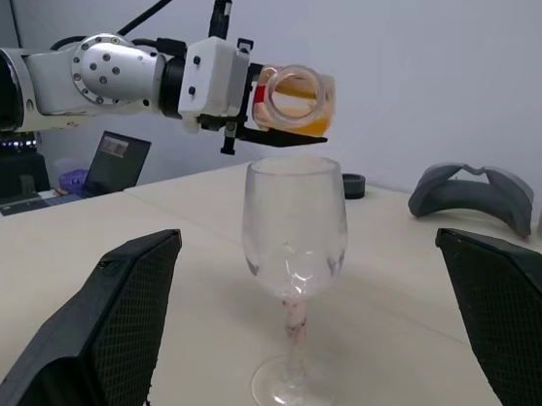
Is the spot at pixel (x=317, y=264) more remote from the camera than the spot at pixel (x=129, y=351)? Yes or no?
yes
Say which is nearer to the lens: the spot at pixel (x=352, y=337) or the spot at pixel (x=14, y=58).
the spot at pixel (x=14, y=58)
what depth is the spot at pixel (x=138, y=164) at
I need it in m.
approximately 0.947 m
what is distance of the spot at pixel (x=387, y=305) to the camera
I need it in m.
approximately 0.381 m
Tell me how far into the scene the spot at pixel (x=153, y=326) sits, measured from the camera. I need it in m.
approximately 0.079 m
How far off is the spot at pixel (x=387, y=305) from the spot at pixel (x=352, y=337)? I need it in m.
approximately 0.064 m
